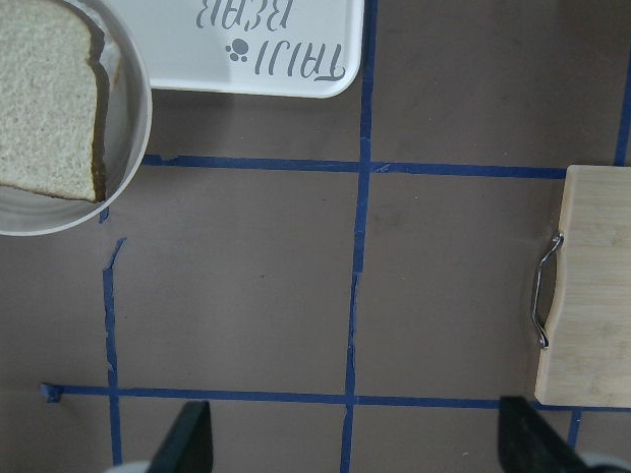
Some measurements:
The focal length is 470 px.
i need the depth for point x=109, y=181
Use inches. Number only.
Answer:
14.3
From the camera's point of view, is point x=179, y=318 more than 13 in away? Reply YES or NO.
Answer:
YES
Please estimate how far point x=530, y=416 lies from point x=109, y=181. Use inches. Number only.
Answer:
13.1
